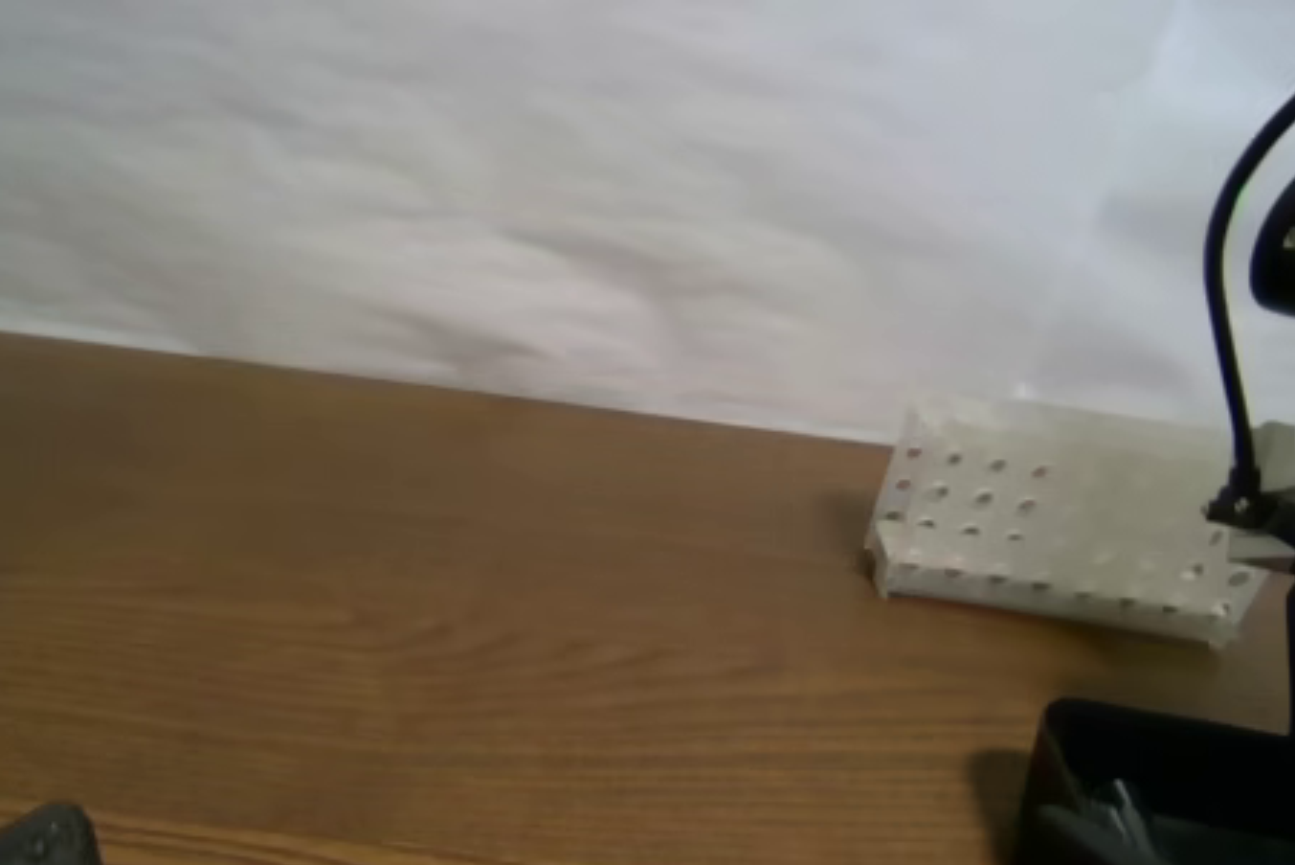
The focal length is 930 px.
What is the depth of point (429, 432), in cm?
58.4
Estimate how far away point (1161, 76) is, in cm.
52.8
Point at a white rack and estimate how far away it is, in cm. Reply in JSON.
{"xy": [1058, 515], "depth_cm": 45.2}
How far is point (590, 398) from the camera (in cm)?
64.5
